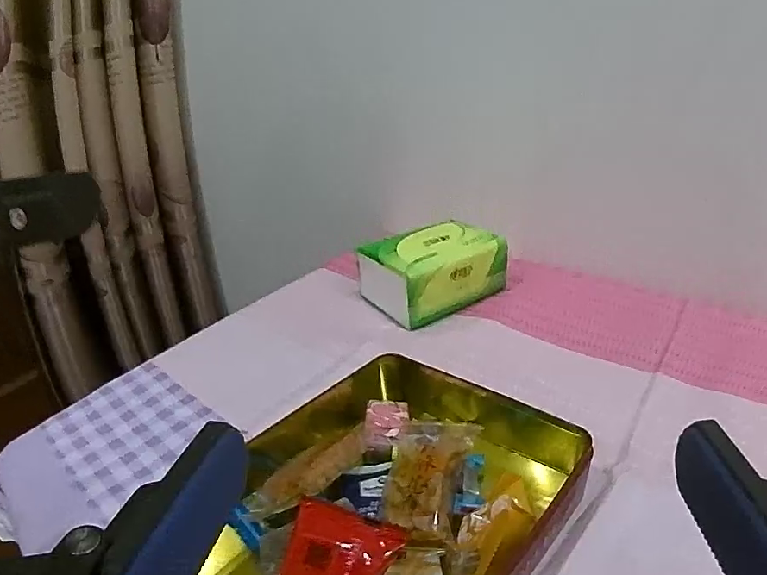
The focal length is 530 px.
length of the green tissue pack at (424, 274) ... 0.160 m
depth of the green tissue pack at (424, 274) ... 0.505 m
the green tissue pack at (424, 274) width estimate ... 0.099 m
